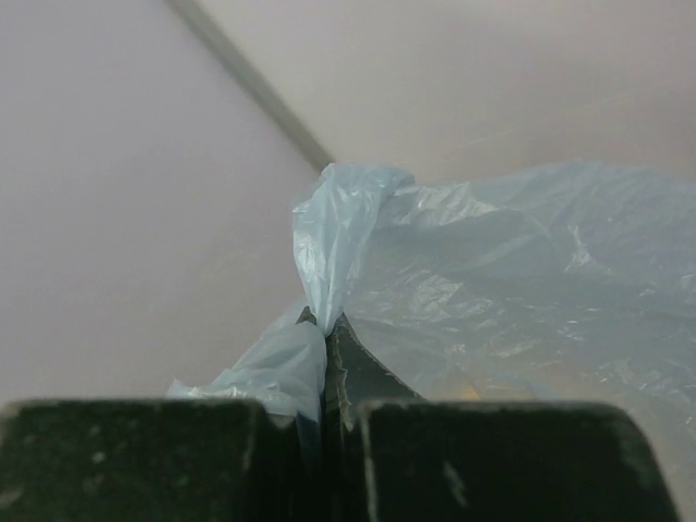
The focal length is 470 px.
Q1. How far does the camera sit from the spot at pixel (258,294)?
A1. 31.8 inches

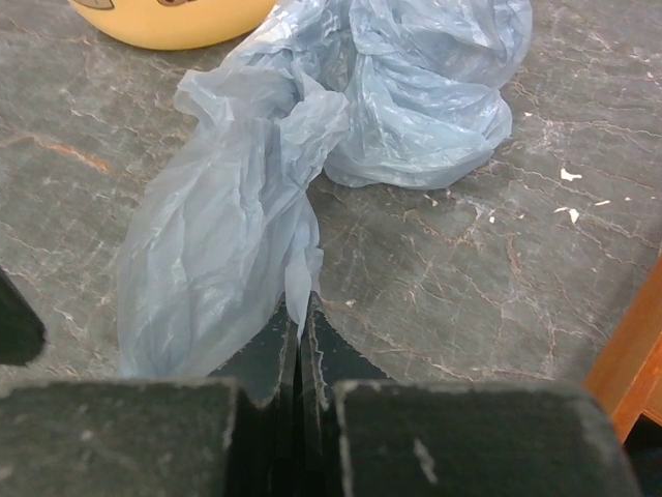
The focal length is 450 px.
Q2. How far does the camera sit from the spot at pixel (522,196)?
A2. 9.9 inches

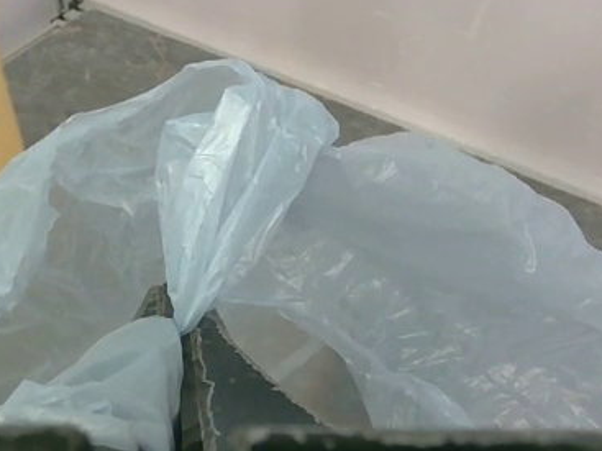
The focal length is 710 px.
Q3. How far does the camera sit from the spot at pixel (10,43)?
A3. 34.5 inches

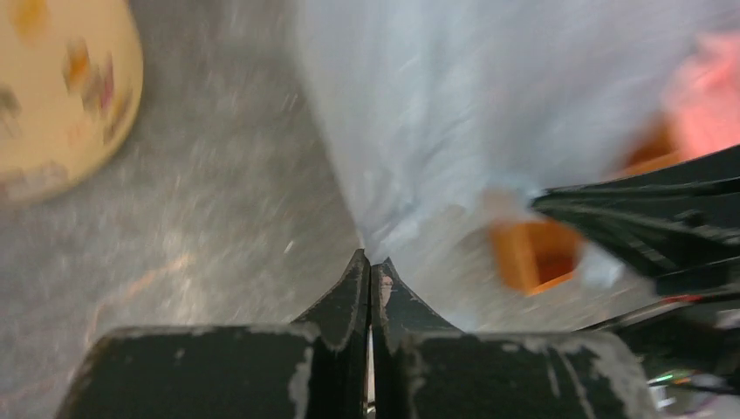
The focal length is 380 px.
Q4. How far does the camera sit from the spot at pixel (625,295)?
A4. 18.6 inches

